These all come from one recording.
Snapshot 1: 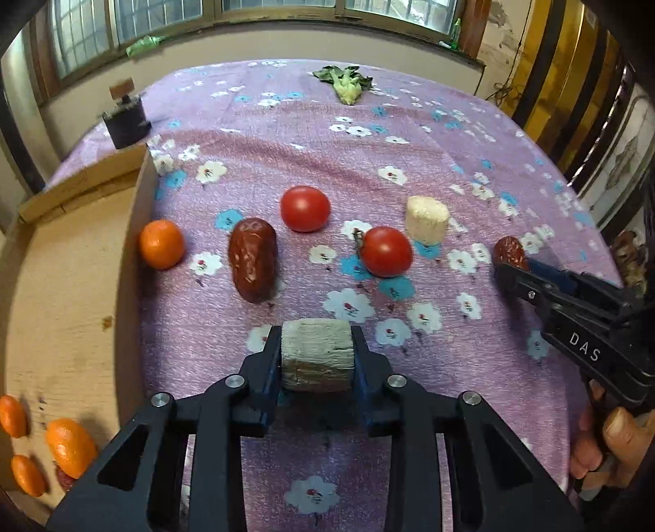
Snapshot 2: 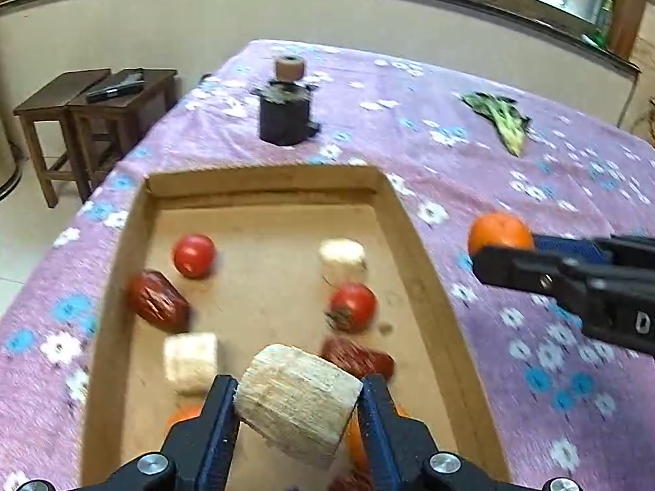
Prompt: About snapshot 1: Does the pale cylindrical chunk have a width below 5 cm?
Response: Yes.

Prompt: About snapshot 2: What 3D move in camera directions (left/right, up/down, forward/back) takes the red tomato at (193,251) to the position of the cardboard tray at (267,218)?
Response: Right by 4.6 cm, up by 3.2 cm, forward by 6.4 cm.

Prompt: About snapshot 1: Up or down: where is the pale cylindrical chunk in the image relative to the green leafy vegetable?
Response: Down.

